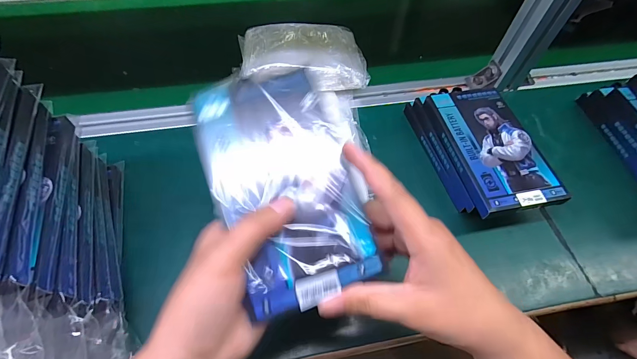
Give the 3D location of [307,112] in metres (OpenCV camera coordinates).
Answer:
(-0.008, -0.050, 0.235)

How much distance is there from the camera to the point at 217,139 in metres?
0.223

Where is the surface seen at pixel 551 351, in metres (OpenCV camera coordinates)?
(0.154, 0.114, 0.210)

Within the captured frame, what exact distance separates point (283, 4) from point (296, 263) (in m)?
0.829

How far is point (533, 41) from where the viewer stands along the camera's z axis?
409mm

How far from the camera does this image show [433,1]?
2.332ft

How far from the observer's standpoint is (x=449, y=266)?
0.630ft

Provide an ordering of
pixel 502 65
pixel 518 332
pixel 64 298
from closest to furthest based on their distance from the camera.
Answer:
pixel 518 332
pixel 64 298
pixel 502 65

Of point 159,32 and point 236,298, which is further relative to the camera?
point 159,32

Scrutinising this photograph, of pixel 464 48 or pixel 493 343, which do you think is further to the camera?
pixel 464 48

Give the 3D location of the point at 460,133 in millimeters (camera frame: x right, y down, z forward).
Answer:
(164, -53, 366)

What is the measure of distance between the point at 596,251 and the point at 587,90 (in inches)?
10.10

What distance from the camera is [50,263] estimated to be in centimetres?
23.4

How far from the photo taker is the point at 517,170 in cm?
34.1

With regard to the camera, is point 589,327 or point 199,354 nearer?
point 199,354

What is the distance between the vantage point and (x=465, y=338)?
0.629ft

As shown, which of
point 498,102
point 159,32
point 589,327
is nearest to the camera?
point 498,102

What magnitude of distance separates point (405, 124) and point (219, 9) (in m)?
0.594

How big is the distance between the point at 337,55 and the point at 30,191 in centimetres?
36.2

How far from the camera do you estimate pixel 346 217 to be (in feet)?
0.703

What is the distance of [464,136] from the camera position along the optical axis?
364 millimetres

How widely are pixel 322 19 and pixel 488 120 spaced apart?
2.197 feet

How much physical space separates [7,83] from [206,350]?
25.2cm
